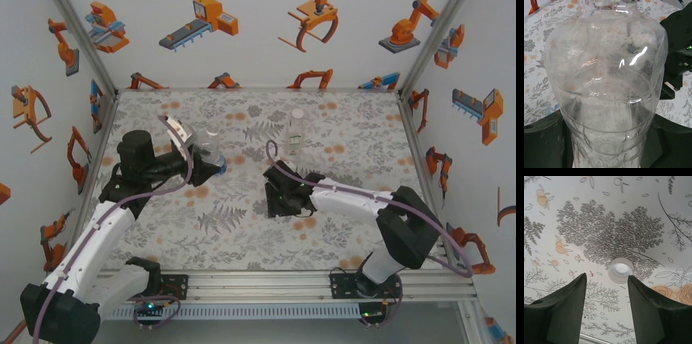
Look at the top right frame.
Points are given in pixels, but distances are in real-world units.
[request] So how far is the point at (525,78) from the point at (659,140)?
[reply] ~17.7 inches.
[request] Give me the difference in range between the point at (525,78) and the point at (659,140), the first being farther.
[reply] ~13.7 inches.
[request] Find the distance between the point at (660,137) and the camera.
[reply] ~2.5 inches.
